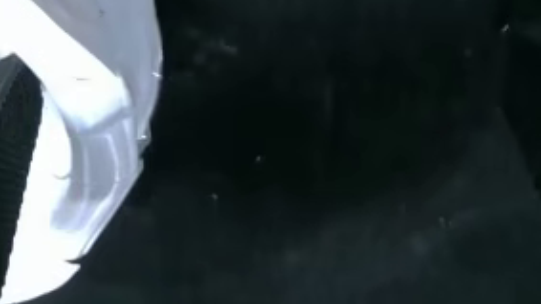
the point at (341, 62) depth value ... 5.3 inches
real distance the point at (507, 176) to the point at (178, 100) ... 3.4 inches
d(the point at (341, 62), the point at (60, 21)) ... 2.6 inches
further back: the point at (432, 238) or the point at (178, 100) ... The point at (432, 238)
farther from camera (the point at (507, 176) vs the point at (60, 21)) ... The point at (507, 176)
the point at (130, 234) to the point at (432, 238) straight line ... 3.3 inches
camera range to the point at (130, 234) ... 6.7 inches
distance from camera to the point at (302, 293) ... 7.6 inches
